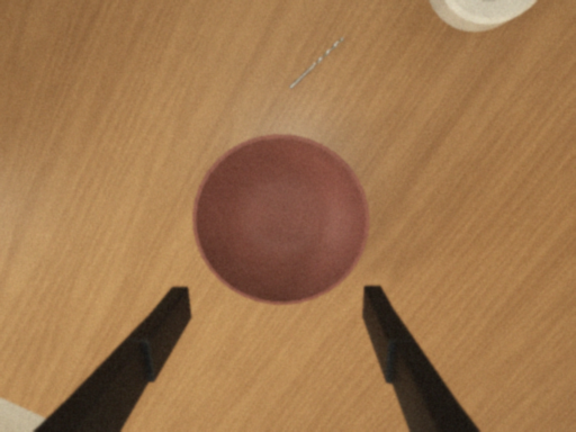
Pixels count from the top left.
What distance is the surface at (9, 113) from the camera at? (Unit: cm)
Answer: 26.8 cm
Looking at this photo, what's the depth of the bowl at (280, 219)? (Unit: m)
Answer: 0.283 m
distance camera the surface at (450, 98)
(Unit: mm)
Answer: 260 mm
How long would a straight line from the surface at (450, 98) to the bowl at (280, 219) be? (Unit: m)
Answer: 0.179 m
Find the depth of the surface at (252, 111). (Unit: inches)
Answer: 10.4 in
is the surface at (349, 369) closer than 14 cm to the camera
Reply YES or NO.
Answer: NO
